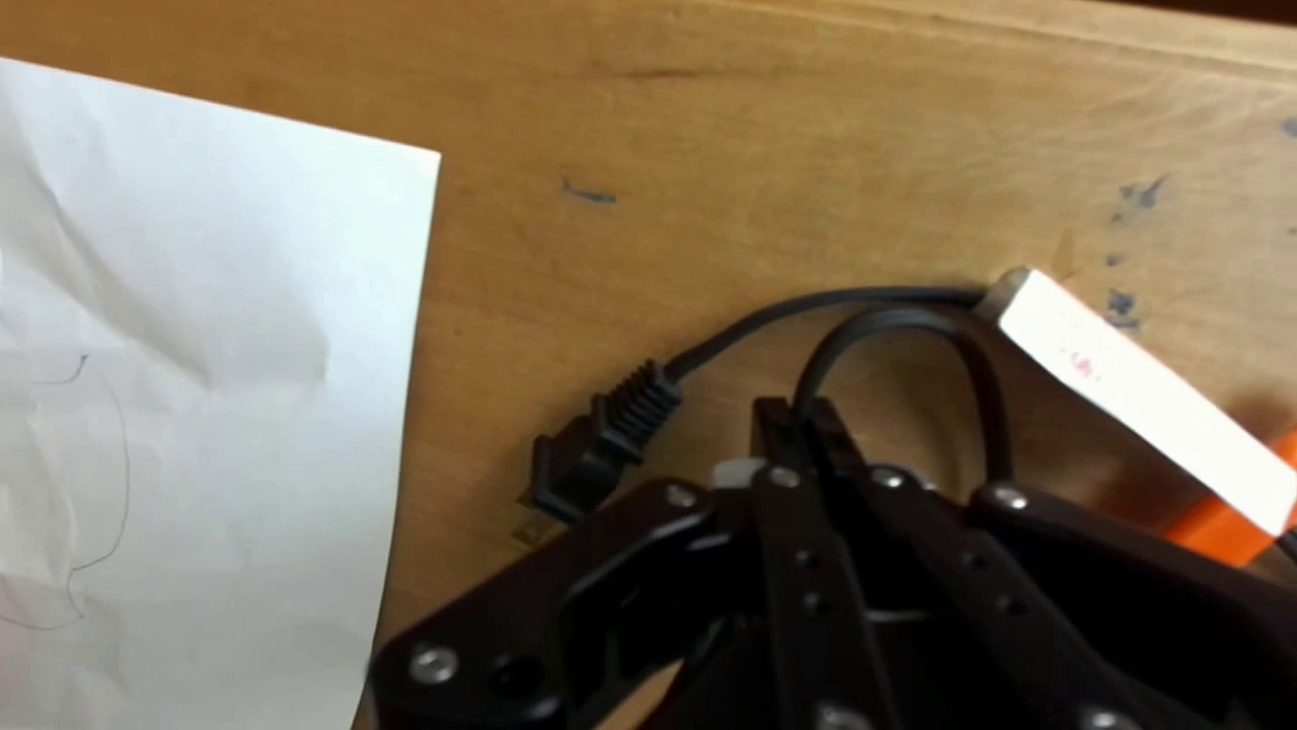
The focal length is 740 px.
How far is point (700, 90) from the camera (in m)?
0.181
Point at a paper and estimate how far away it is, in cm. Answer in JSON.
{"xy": [214, 226], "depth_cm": 20.3}
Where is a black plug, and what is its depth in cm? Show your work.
Location: (583, 457)
Endpoints: (530, 500), (679, 390)
Apparent size = sqrt((679 - 530)^2 + (500 - 390)^2) = 185 px
Real size: about 4.6 cm
Depth = focal length * real size / apparent size = 740 * 4.6 / 185 = 18.4 cm
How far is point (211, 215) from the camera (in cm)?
20.3
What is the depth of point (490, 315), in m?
0.203
